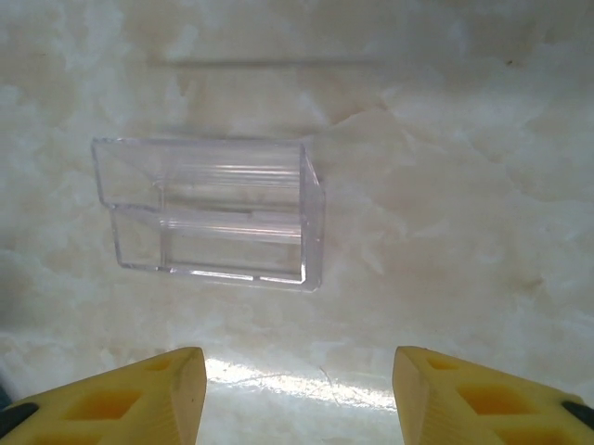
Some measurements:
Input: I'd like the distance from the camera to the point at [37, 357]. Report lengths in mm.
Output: 271
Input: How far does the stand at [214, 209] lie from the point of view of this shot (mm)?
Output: 230
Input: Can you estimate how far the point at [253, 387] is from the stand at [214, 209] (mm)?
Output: 120
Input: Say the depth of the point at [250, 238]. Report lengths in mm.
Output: 228
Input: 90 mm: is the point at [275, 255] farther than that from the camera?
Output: yes
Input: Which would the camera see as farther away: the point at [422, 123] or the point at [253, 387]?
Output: point at [253, 387]
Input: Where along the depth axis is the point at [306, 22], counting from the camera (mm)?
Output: 206
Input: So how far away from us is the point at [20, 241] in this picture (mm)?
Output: 261
